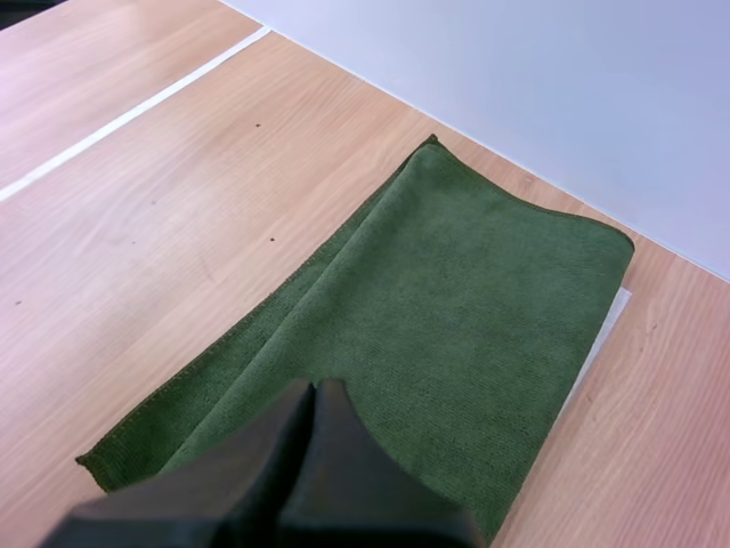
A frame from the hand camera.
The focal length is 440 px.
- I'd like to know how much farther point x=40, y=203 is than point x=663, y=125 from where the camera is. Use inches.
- My estimate is 2.9 in.
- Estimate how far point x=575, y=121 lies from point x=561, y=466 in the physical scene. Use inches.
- About 9.7 in, straight-line.
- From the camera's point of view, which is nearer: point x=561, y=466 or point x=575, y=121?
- Point x=561, y=466, I think.
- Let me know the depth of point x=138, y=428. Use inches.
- It's about 10.9 in away.
